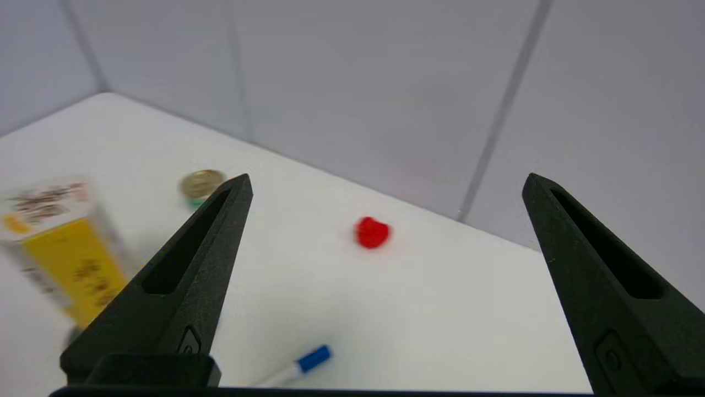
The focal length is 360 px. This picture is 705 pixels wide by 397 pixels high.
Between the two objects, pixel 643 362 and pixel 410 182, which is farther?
pixel 410 182

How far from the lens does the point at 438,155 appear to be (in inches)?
19.85

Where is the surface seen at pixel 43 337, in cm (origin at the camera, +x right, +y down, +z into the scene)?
(-35.0, 15.3, 39.7)

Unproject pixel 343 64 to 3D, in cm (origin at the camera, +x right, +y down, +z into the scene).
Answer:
(-1.6, -18.4, 48.4)

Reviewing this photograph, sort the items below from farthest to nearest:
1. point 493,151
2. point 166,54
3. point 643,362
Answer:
point 166,54 → point 493,151 → point 643,362

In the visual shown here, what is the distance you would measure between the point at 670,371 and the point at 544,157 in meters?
0.420

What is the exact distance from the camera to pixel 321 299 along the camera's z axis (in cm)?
45.7

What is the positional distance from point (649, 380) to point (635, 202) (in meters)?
0.447

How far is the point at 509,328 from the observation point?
0.443 m

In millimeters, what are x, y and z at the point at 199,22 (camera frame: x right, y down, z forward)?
(-246, -280, 557)

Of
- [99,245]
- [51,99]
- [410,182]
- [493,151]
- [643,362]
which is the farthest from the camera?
[51,99]

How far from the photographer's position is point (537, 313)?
46.1 centimetres

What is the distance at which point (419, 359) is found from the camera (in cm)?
40.8

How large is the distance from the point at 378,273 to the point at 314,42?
1.069 feet

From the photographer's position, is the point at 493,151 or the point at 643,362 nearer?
the point at 643,362

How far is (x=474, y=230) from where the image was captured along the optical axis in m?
0.560

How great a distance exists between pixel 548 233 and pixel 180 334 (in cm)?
9.8

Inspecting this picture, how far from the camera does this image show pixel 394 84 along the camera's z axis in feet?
1.528

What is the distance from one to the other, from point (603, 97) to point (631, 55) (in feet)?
0.144

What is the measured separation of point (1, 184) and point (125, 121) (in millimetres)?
227

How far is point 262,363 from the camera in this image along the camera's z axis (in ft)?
1.291

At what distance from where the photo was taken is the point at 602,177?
41.3cm
